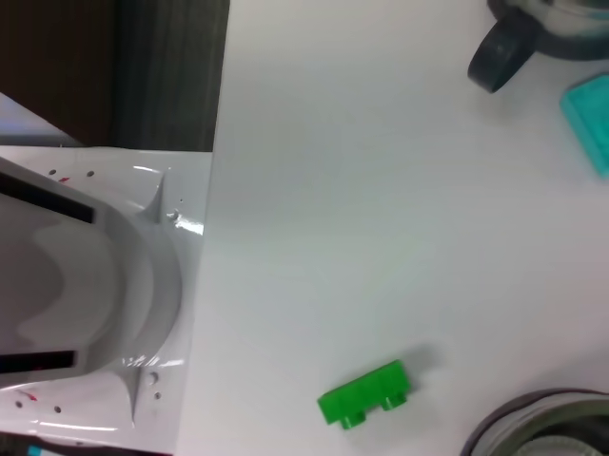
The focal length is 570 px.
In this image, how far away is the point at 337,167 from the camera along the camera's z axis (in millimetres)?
226

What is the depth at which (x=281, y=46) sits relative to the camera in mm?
239

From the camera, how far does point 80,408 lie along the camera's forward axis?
0.77 m

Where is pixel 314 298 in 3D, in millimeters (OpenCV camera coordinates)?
(1, 26, 219)

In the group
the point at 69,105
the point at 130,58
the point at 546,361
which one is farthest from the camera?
the point at 130,58

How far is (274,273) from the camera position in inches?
8.79

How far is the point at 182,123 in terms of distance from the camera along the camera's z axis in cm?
110.5

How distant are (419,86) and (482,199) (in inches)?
1.99

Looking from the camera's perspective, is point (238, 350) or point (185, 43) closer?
point (238, 350)

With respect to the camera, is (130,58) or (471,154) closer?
(471,154)

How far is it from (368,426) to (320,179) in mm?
94

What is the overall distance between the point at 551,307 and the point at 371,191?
7.6 cm

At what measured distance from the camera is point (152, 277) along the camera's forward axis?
0.73m

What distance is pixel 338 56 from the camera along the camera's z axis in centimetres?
23.4

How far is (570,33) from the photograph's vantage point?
188 mm

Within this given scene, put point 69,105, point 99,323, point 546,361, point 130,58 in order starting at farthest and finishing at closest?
point 130,58 > point 69,105 > point 99,323 > point 546,361

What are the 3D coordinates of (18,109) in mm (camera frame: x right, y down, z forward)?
(-441, -184, 879)

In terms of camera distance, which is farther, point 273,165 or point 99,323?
point 99,323

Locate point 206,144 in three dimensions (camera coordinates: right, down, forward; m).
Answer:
(-0.196, -0.164, 1.093)

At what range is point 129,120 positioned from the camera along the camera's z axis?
3.671 ft

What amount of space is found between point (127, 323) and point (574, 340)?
59.9 centimetres

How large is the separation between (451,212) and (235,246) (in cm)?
8.4

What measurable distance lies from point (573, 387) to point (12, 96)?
2.837 ft
